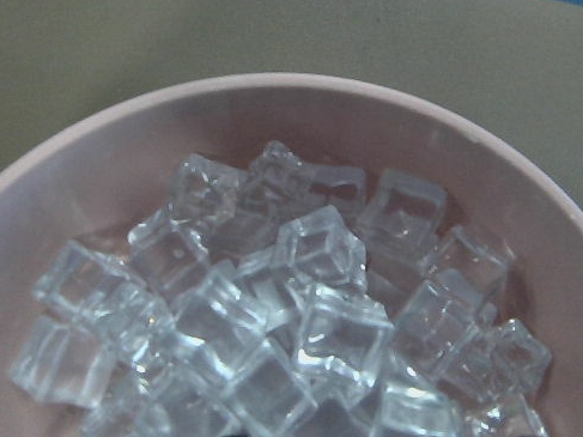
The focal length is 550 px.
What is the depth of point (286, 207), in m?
0.184
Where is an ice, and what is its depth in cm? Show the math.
Position in the image: (62, 366)
Edge pixels: (22, 346), (106, 388)
Apparent size = sqrt((106 - 22)^2 + (388 - 346)^2) = 94 px
Real size: about 3.0 cm
Distance from the camera = focal length * real size / apparent size = 550 * 3.0 / 94 = 17.6 cm
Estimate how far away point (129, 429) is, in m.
0.172
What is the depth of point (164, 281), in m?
0.182
